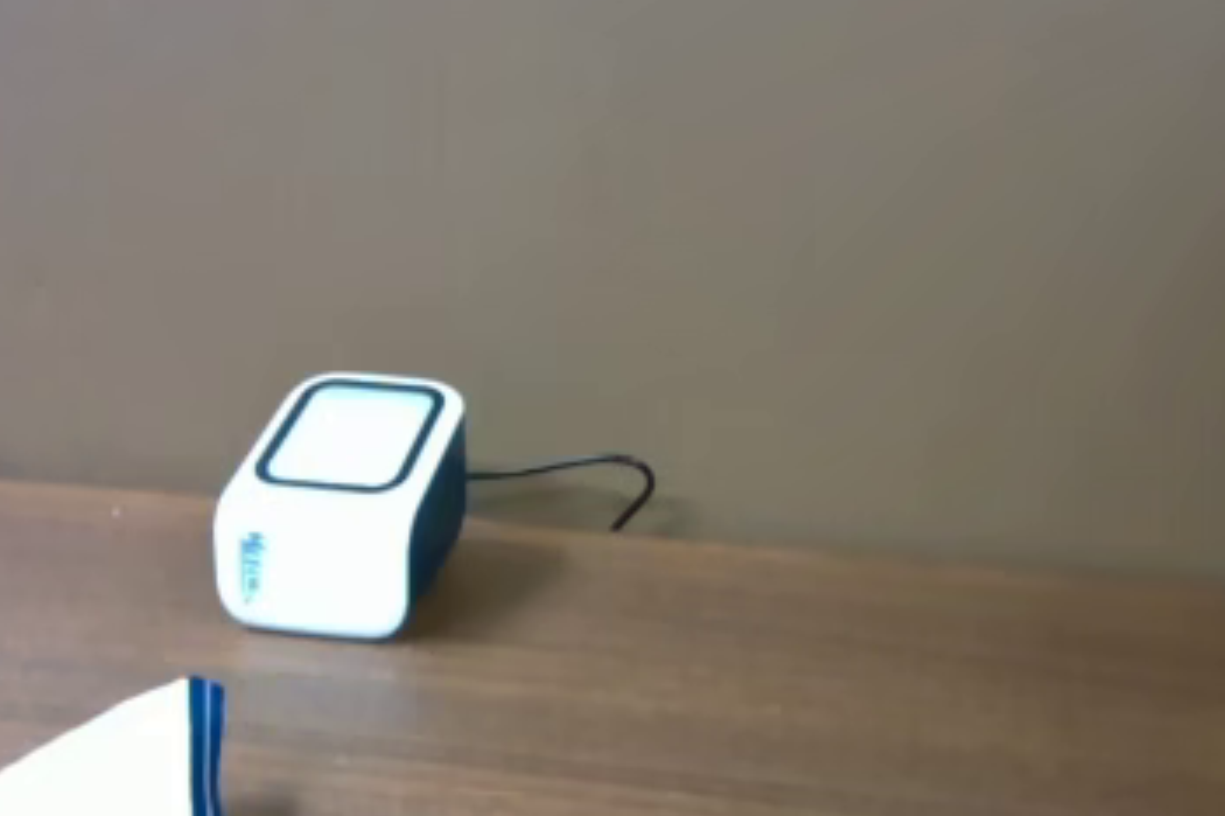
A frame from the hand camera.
> Suppose the image were accidentally flipped left-to-right. On which side of centre would the white barcode scanner then be, right or left?
right
> Would a gripper starting at the right edge of the image have less or more risk of hitting the white barcode scanner than one at the left edge?
less
